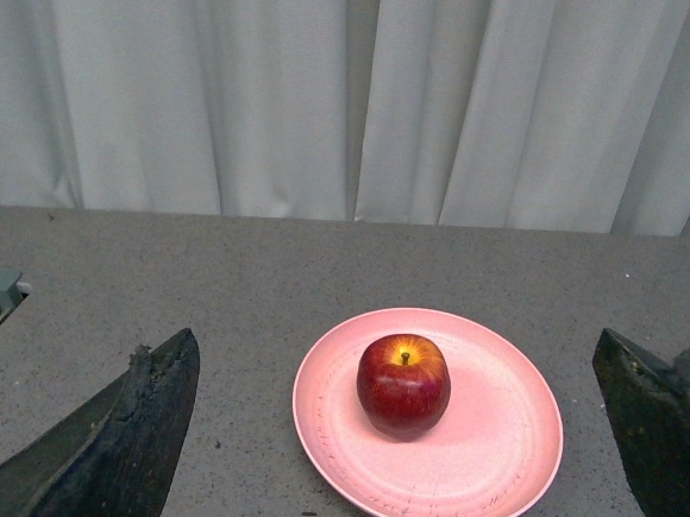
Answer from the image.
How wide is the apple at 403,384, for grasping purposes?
7.3 centimeters
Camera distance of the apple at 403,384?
36.3 centimeters
